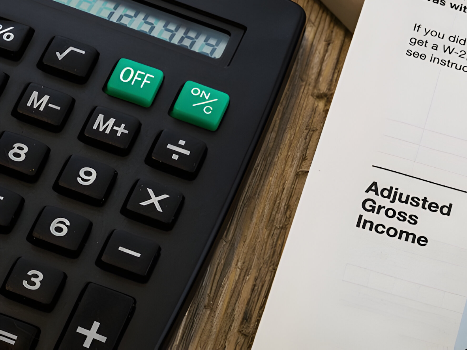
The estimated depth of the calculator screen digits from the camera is 6 inches.
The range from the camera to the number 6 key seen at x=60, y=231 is 5 inches.
